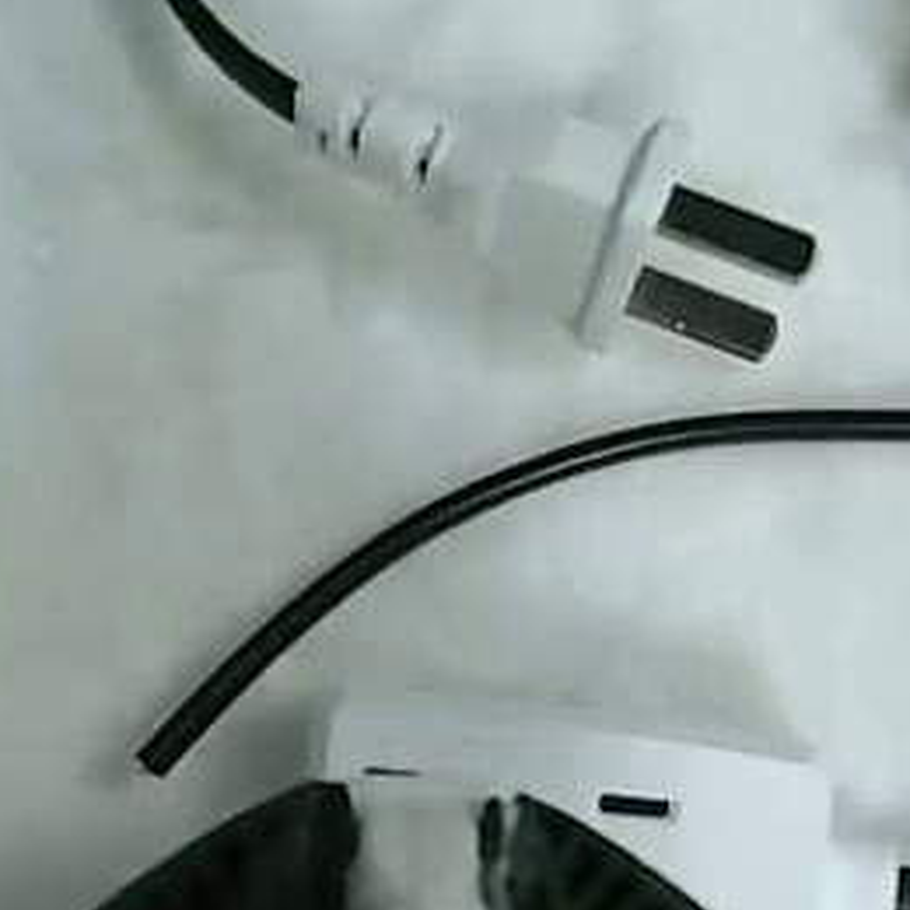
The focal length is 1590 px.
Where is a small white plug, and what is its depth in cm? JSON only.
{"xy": [558, 201], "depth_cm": 16.3}
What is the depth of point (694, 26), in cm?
17.6
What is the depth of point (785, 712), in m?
0.165
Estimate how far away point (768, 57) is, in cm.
17.4
